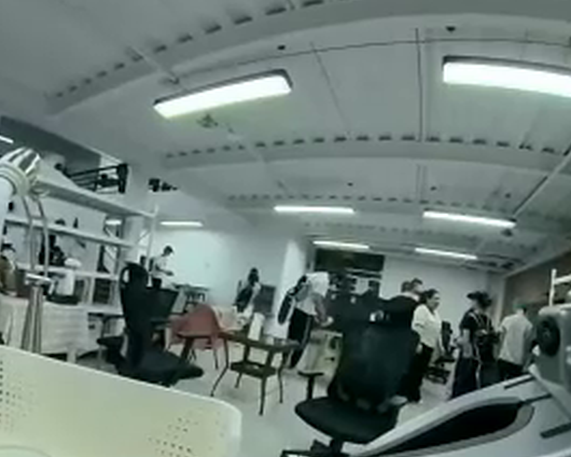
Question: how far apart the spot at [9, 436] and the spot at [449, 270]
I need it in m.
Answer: 5.84 metres

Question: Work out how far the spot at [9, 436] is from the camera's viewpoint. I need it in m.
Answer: 0.27 metres

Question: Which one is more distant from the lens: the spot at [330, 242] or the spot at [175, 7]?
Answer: the spot at [330, 242]

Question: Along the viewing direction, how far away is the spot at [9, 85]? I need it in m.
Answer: 2.45 metres

